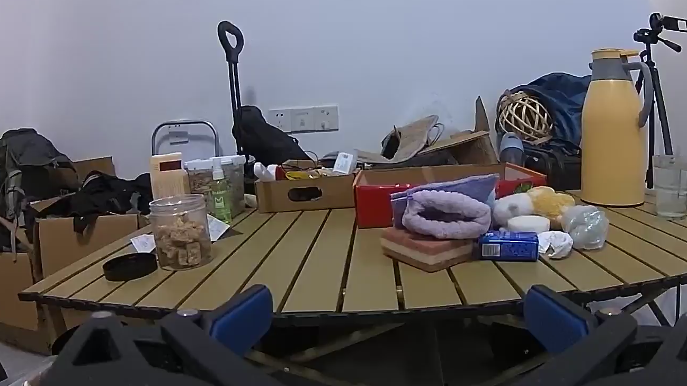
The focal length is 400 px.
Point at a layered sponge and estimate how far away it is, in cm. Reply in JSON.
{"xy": [430, 253], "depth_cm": 44.3}
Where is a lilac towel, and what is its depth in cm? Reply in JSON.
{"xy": [446, 214], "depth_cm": 47.1}
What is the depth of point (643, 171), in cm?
68.0
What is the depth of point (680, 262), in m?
0.389
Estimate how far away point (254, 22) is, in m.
1.302
